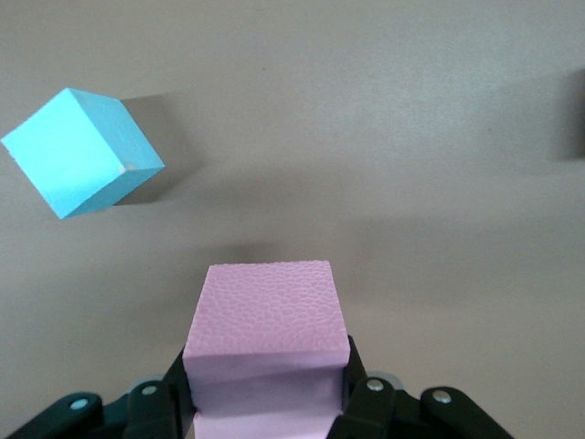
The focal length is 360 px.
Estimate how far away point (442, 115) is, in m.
0.259
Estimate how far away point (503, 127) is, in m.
0.258
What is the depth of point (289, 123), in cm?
26.7
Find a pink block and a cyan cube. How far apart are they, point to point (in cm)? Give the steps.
Pink block: at (267, 352), depth ~ 12.0 cm
Cyan cube: at (82, 150), depth ~ 22.1 cm
Offset across the image ~ 15.3 cm
Depth offset = 22.1 - 12.0 = 10.1 cm
Straight-line distance = sqrt(offset across the image**2 + depth offset**2) = sqrt(15.3**2 + 10.1**2) = 18.3 cm
